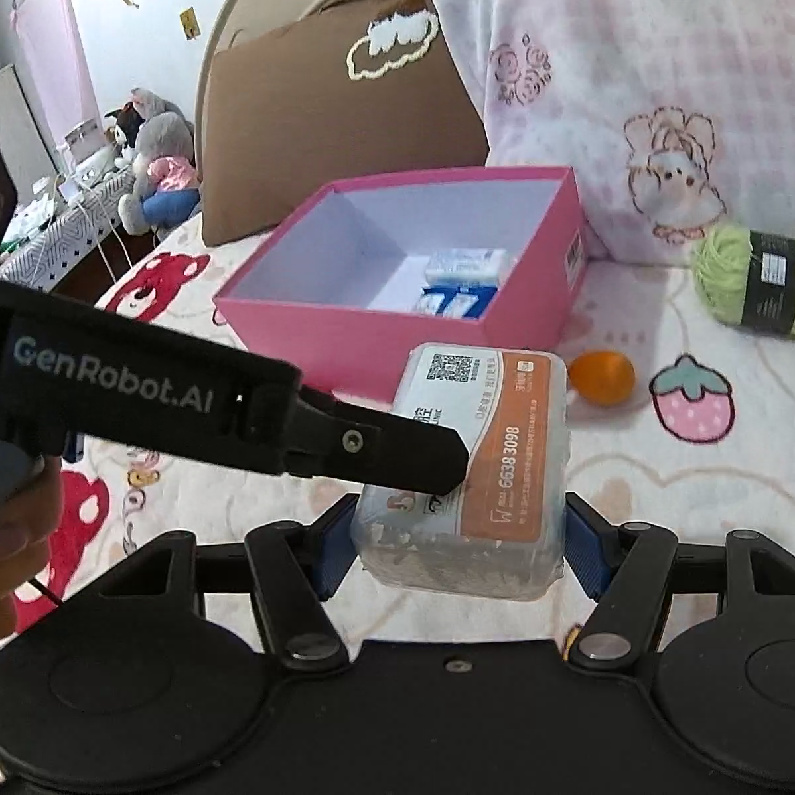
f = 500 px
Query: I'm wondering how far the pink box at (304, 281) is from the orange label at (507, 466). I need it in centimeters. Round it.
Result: 44cm.
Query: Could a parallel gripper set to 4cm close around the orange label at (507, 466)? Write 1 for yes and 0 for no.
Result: 1
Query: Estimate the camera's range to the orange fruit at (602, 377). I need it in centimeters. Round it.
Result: 33cm.
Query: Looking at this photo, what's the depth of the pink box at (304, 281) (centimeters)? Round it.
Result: 51cm.
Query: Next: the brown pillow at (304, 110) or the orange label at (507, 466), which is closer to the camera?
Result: The orange label.
